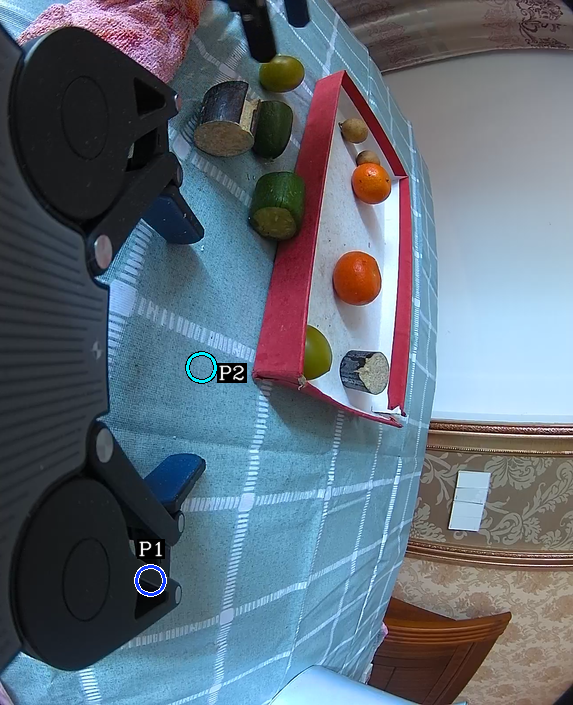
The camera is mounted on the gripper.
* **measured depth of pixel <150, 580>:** 6.4 cm
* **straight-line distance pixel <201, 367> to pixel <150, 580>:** 11.2 cm
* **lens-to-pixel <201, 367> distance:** 16.5 cm
